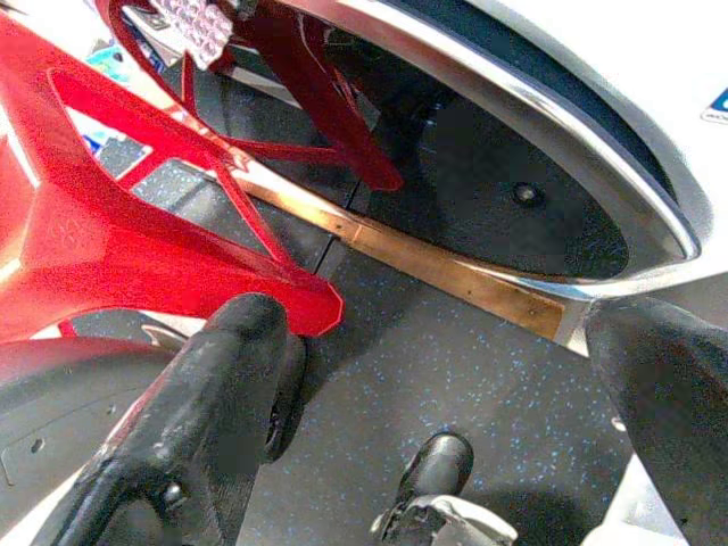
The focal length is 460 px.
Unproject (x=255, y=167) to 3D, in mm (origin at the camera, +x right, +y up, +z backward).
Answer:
(-177, 158, -723)

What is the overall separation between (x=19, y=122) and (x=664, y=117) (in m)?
0.349

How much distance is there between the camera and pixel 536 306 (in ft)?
2.163

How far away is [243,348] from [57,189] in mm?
267

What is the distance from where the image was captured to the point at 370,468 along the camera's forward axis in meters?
0.619

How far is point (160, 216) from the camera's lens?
0.350m

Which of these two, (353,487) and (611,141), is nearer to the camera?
(611,141)

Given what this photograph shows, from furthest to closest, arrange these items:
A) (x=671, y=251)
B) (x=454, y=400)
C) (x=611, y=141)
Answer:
(x=454, y=400) > (x=671, y=251) > (x=611, y=141)

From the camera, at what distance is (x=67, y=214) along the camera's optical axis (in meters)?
0.277

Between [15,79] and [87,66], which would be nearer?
[15,79]

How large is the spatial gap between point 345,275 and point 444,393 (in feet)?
0.702

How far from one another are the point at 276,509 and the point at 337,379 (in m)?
0.201

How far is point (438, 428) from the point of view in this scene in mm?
610

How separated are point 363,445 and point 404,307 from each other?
0.647ft

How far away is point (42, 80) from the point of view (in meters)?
0.347

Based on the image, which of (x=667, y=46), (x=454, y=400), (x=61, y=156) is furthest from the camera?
(x=454, y=400)

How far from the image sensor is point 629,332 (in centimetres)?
8.5

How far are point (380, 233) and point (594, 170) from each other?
20.53 inches

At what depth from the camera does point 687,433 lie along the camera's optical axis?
0.232ft

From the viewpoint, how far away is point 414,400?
0.620 meters

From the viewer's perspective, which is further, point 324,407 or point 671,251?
point 324,407

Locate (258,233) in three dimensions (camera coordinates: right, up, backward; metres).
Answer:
(-0.140, 0.044, -0.591)

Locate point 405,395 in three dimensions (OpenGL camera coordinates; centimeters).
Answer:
(5.3, -17.5, -62.4)
